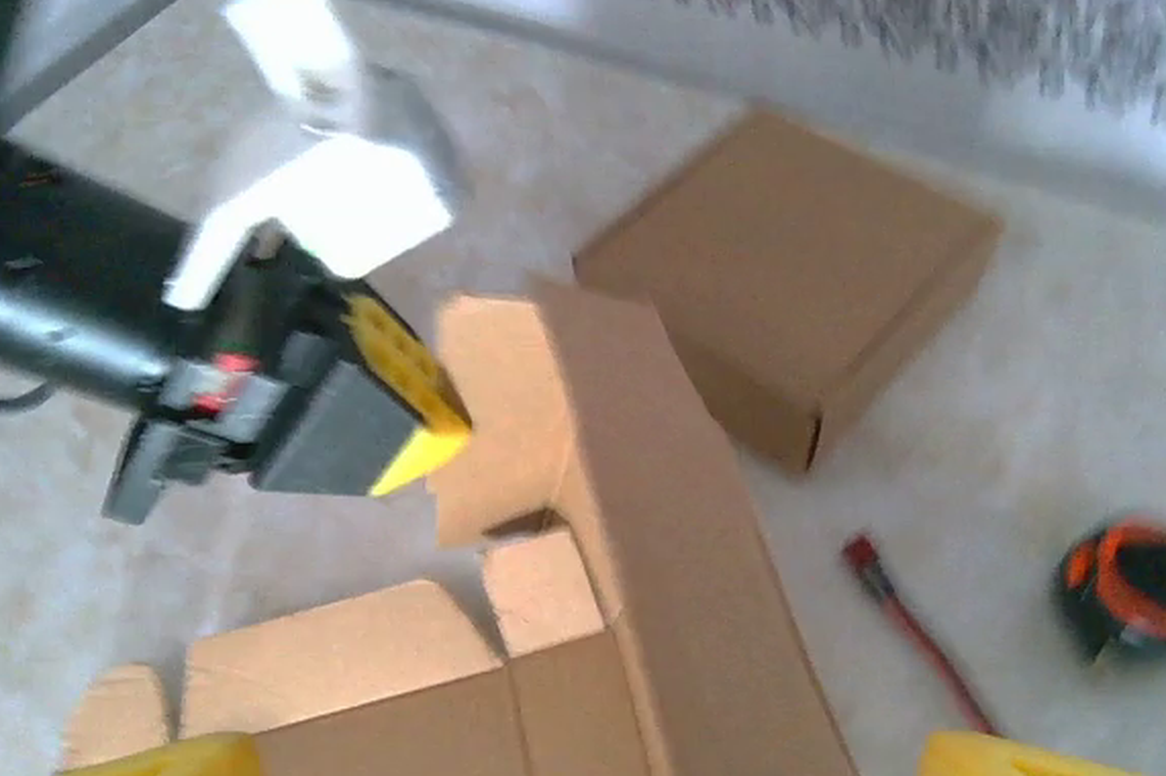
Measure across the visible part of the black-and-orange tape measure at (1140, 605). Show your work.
Real span ≈ 5.3 cm
Endpoints: (1138, 521), (1142, 653)
Apparent span = √((1142 - 1138)² + (653 - 521)²) = 132 px
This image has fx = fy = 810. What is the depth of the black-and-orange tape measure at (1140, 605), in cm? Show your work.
Depth = focal length · real span / apparent span = 810 · 5.3 / 132 = 32.5 cm
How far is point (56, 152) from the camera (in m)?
0.60
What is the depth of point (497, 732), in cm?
34.2
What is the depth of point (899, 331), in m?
0.37
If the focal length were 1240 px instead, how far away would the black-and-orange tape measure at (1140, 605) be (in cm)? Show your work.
Depth = focal length · real span / apparent span = 1240 · 5.3 / 132 = 49.8 cm
